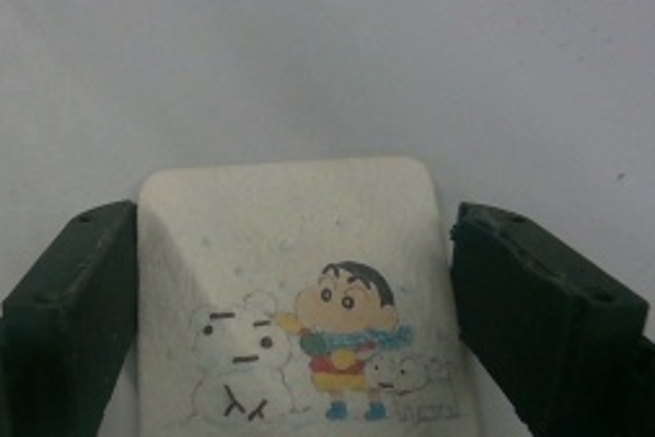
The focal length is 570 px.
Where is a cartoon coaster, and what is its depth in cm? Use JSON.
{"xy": [304, 378], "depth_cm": 8.2}
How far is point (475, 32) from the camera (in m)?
0.129
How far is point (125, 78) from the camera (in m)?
0.125
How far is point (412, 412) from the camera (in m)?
0.081
